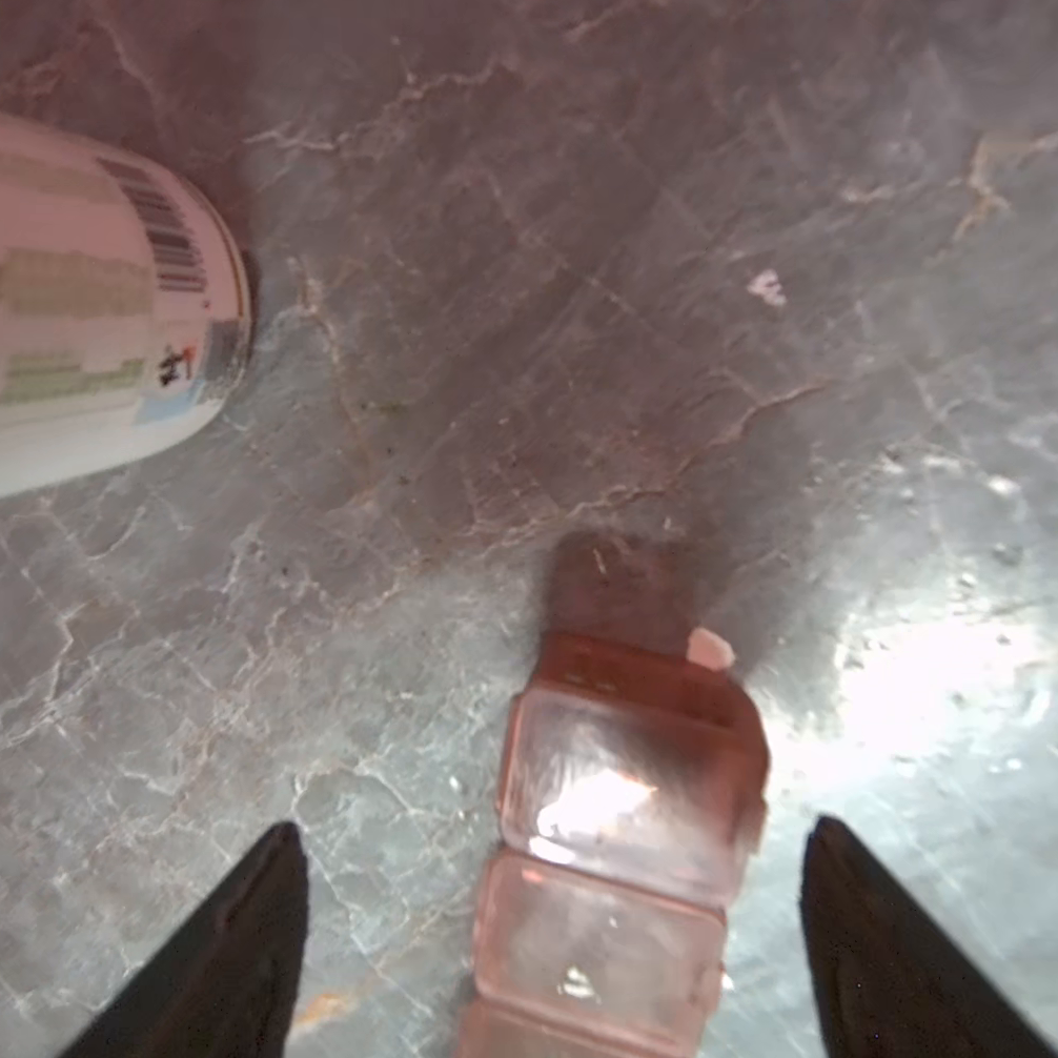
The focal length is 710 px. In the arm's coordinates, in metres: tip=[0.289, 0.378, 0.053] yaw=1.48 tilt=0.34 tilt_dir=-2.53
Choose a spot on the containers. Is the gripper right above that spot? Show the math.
Containers: pixel (618, 835)
Going straight down, the gripper lands at: (562, 792)
Gap right in the image ≈ 0.010 m
Gap up in the image ≈ -0.005 m
Image right, in the arm's axes = (cos(yaw), sin(yaw)) = (cos(1.48), sin(1.48)) = (0.091, 0.996)
Image up, in the arm's axes = (-sin(yaw), cos(yaw)) = (-0.996, 0.091)
Move = gap right × image right + gap up × image up = 0.010 × (0.091, 0.996) + (-0.005) × (-0.996, 0.091) = (0.006, 0.010) m
Goal = tip + move = (0.289, 0.378) + (0.006, 0.010) = (0.295, 0.388) m
Length of the move = √(0.006² + 0.010²) = 0.012 m
Lined up (within 0.02 m)? 0.012 < 0.02, so yes
